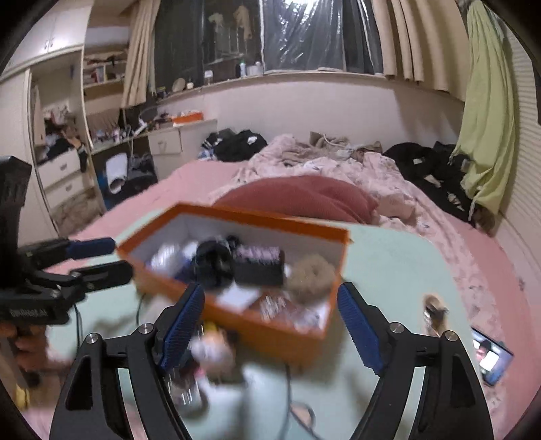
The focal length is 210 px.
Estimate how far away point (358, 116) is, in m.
1.070
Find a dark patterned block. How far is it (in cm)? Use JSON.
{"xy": [258, 265], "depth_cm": 21.6}
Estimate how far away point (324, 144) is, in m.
1.170
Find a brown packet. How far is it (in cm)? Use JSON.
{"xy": [287, 309], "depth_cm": 18.8}
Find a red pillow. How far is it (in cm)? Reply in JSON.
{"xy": [297, 198], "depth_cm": 38.0}
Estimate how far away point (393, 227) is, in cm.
52.2
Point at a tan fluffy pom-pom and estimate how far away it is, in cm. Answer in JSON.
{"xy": [311, 274], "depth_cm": 20.5}
